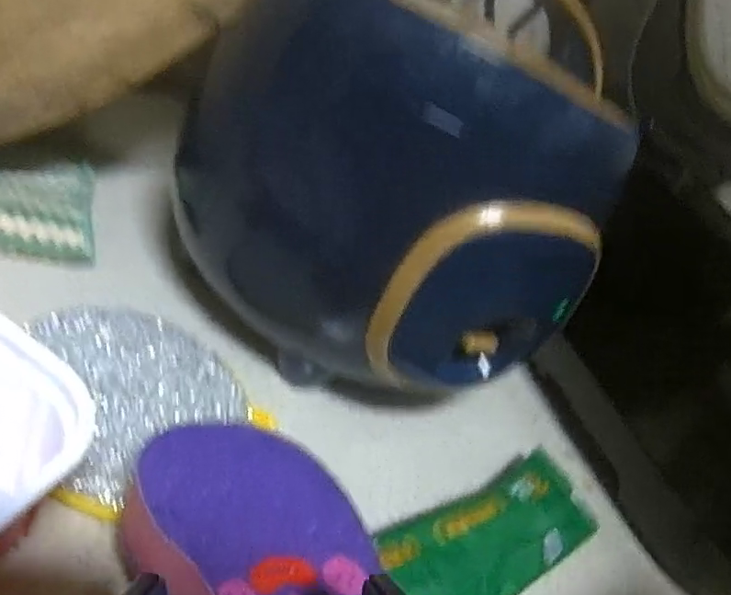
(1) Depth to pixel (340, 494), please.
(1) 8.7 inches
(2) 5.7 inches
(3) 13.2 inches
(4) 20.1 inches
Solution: 1
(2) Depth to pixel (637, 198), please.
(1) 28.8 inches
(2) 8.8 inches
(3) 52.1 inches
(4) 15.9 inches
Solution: 4
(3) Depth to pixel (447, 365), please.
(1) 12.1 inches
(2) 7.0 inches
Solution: 1
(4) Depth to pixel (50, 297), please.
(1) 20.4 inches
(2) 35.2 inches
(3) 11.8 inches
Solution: 3
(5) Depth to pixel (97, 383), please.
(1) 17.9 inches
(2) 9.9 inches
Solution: 2
